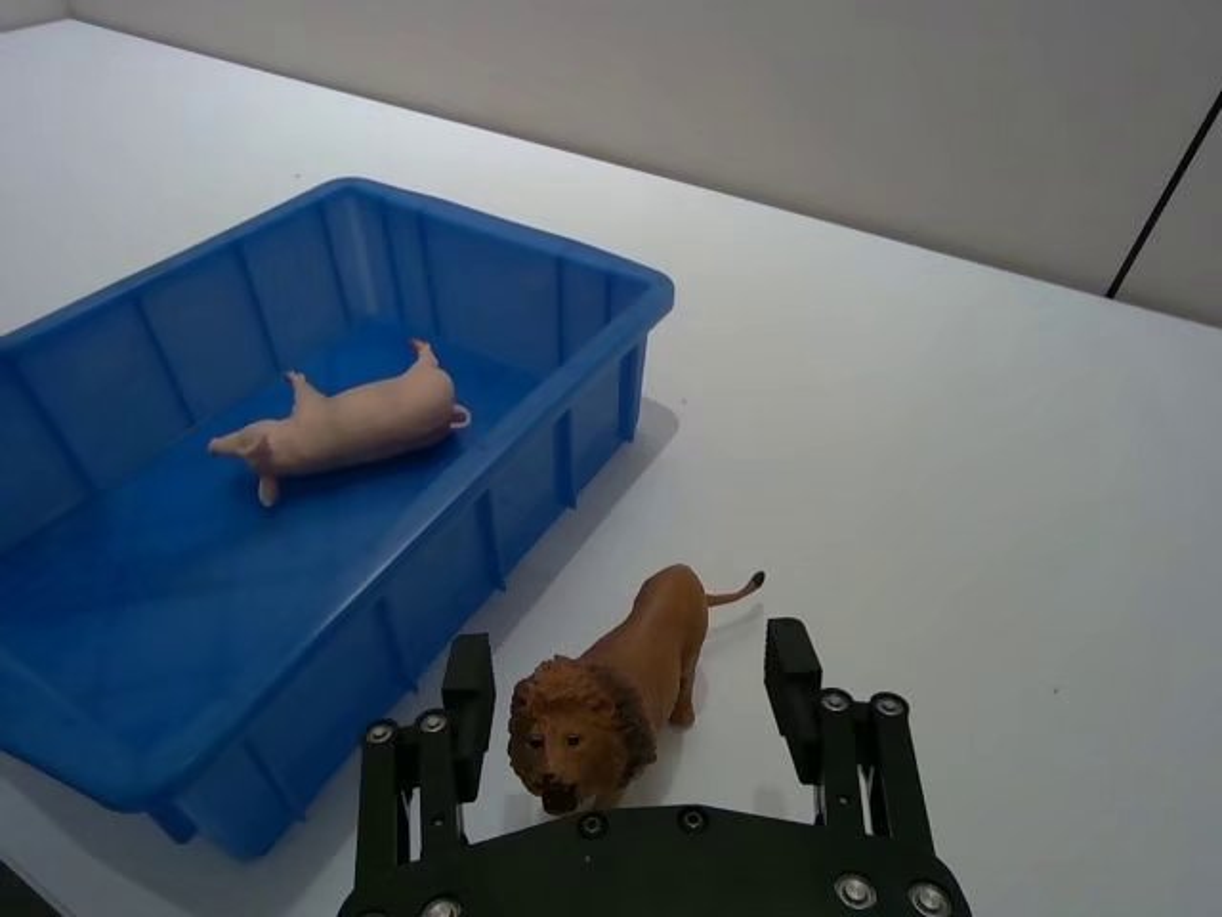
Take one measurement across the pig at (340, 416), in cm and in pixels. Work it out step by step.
True span ≈ 8.4 cm
Opposite edges: (234, 456), (450, 375)
Span in pixels = √((450 - 234)² + (456 - 375)²) = 231 px
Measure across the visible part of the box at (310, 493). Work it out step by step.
True span ≈ 17.5 cm
Opposite edges: (86, 297), (461, 625)
Span in pixels = √((461 - 86)² + (625 - 297)²) = 498 px
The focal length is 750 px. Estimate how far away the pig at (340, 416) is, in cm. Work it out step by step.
Distance = focal length × true span / span in pixels = 750 × 8.4 / 231 = 27.3 cm
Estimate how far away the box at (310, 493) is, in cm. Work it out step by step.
Distance = focal length × true span / span in pixels = 750 × 17.5 / 498 = 26.4 cm
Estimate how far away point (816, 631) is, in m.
0.257
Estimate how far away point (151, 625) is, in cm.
24.7
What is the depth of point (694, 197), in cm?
49.6
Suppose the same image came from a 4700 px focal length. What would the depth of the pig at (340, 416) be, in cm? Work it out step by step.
Distance = focal length × true span / span in pixels = 4700 × 8.4 / 231 = 170.9 cm
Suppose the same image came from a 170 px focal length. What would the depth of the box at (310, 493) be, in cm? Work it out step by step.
Distance = focal length × true span / span in pixels = 170 × 17.5 / 498 = 6.0 cm
